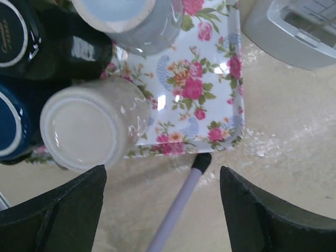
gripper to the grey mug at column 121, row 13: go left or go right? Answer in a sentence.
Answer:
With the gripper as reference, the grey mug at column 121, row 13 sits to the left.
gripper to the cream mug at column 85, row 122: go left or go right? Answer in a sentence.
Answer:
With the gripper as reference, the cream mug at column 85, row 122 sits to the left.
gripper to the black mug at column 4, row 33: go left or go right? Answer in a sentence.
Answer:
With the gripper as reference, the black mug at column 4, row 33 sits to the left.
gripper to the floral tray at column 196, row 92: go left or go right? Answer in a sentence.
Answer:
With the gripper as reference, the floral tray at column 196, row 92 sits to the right.
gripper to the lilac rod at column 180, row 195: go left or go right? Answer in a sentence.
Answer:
With the gripper as reference, the lilac rod at column 180, row 195 sits to the right.
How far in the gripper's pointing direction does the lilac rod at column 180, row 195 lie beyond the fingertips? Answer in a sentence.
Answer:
The forward offset of the lilac rod at column 180, row 195 from the gripper's fingertips along the tool axis is 38 mm.
